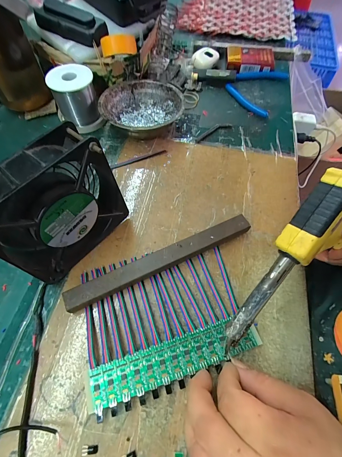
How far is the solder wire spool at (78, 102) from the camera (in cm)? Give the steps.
Edges: (62, 64), (91, 132)
Physical span: about 11.4 cm
Apparent span = sqrt((91 - 62)^2 + (132 - 64)^2) = 74 px
Focal length: about 230 px
Depth = focal length * physical span / apparent span = 230 * 11.4 / 74 = 35.4 cm
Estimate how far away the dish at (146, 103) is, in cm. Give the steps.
Edges: (98, 109), (184, 101)
Physical span: about 13.5 cm
Apparent span = sqrt((184 - 98)^2 + (109 - 101)^2) = 86 px
Depth = focal length * physical span / apparent span = 230 * 13.5 / 86 = 36.1 cm
